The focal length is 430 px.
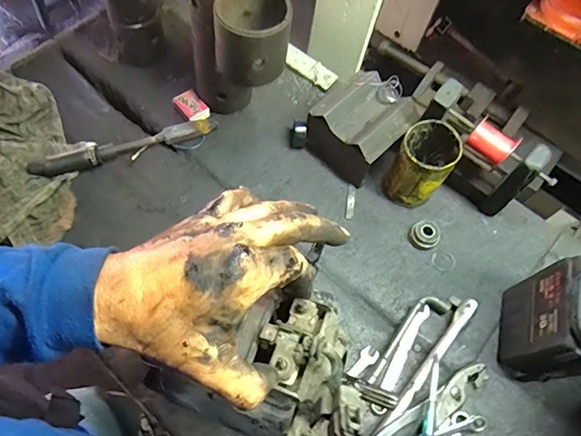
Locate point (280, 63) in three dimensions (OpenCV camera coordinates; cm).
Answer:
(-1.2, -18.6, 52.5)

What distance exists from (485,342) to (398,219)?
0.664ft

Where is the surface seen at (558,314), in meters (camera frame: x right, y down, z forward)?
(0.295, 0.107, 0.487)

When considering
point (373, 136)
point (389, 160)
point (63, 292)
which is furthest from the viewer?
point (389, 160)

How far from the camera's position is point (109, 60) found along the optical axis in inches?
28.59

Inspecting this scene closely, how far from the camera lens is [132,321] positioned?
0.24 meters

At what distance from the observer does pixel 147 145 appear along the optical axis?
65.6 cm

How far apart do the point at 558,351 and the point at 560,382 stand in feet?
0.41

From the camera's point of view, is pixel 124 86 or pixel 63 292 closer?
pixel 63 292

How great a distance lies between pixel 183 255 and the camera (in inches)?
9.89

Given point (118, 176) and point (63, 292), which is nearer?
point (63, 292)

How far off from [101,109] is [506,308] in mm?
687

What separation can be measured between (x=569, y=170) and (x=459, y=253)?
22.18 inches

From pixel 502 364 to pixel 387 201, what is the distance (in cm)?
27.0

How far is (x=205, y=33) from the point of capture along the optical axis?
578mm

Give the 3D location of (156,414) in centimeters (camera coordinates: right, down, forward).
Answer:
(-16.2, 23.7, 49.7)

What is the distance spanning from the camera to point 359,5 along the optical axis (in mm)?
790

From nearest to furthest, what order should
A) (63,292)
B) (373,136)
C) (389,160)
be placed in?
(63,292), (373,136), (389,160)

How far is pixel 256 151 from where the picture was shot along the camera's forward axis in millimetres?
676

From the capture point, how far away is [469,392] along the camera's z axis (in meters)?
0.54

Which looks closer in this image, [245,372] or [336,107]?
[245,372]

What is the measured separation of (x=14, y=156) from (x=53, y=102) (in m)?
0.12

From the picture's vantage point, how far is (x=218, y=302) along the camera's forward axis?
24.1 centimetres
